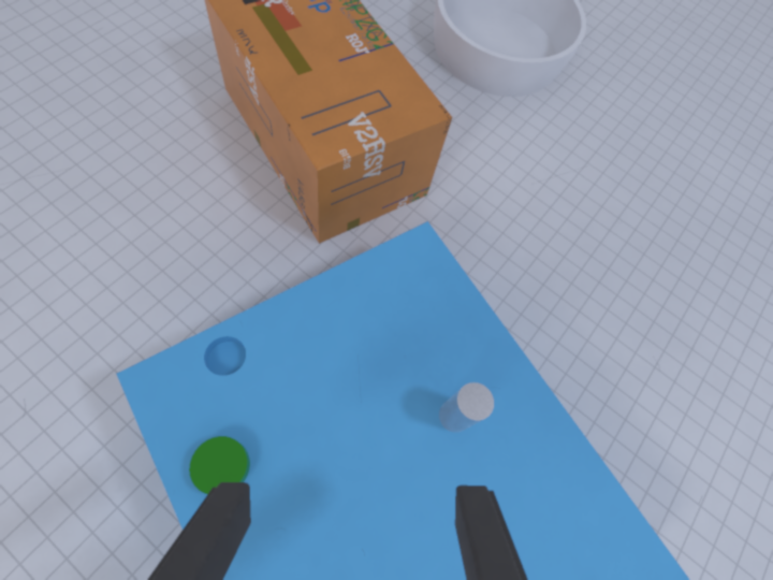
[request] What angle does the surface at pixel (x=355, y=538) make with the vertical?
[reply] 90 degrees
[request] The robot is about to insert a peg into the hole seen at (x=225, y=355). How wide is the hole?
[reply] 2 cm
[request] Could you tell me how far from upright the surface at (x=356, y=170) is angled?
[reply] 0 degrees
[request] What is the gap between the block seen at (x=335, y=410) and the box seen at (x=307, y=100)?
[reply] 4 cm
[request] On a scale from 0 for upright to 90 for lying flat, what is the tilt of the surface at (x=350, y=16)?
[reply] 90 degrees
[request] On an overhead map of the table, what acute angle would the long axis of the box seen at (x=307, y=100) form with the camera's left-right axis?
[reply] 59 degrees
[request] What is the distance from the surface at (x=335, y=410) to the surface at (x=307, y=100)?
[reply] 16 cm
